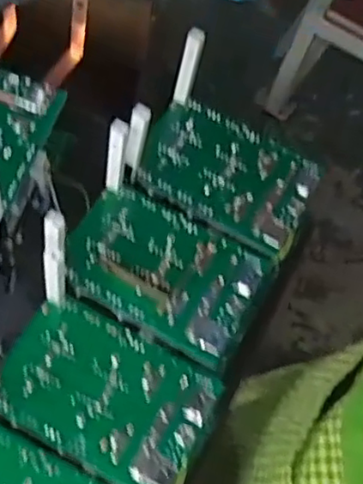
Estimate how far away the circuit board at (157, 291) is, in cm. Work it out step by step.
Opposite edges: (76, 226), (249, 321)
True size ≈ 17.5 cm
Apparent size = √((249 − 76)² + (321 − 226)²) = 197 px
Focal length ≈ 630 px
Depth = focal length × true size ÷ apparent size = 630 × 17.5 ÷ 197 = 56.0 cm
